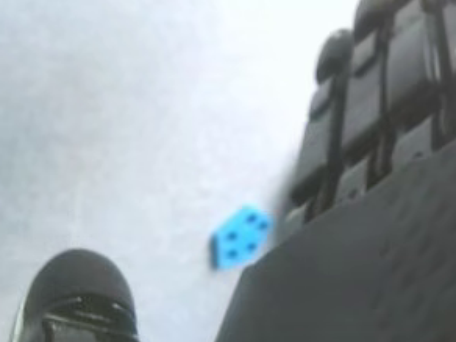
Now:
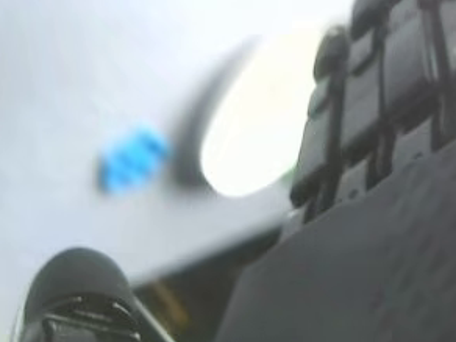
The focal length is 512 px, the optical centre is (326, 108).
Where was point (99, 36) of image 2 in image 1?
[200, 125]
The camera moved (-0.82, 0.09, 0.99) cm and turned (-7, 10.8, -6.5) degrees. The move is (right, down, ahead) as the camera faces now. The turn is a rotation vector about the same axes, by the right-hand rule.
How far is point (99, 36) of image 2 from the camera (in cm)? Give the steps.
Match in image 1: (200, 125)
Lens distortion: small
Corrected for the turn = (200, 125) rotated by (7, -10.8, 6.5) degrees = (93, 40)
Shift in x = 93 - 99 = -6 px, too small to triangulate
Depth by eye ≈ 27.2 cm
